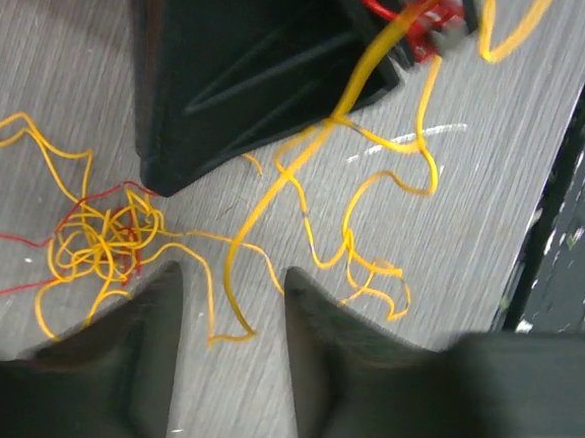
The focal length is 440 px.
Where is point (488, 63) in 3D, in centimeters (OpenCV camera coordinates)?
(12.0, -9.7, 28.8)

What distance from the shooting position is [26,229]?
0.793 ft

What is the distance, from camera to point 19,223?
0.790 feet

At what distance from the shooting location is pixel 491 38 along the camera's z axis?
287 mm

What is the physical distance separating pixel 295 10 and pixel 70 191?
0.197m

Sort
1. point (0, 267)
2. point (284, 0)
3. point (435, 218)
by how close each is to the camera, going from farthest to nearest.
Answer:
point (435, 218) → point (0, 267) → point (284, 0)

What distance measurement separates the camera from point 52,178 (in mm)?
243

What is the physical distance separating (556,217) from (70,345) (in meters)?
0.309

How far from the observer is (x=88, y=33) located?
0.796ft

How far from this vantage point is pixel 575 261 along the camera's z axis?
30.5 centimetres

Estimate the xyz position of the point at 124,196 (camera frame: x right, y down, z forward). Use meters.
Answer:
(-0.100, -0.014, 0.251)

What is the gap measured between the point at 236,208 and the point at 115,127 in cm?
8.6

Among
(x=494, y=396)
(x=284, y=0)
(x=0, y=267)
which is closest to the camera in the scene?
(x=494, y=396)

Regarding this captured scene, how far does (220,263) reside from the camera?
0.866ft

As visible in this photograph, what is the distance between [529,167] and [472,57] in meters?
0.079

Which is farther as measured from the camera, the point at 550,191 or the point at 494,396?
the point at 550,191

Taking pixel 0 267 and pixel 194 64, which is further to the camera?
pixel 0 267

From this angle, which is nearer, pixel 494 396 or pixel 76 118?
pixel 494 396

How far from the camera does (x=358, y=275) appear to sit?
28.0 cm

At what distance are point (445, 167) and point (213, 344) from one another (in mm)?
181

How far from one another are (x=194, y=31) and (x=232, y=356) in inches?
8.50

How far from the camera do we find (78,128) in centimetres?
24.4

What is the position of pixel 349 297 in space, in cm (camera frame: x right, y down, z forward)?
(3.5, 4.9, 28.0)
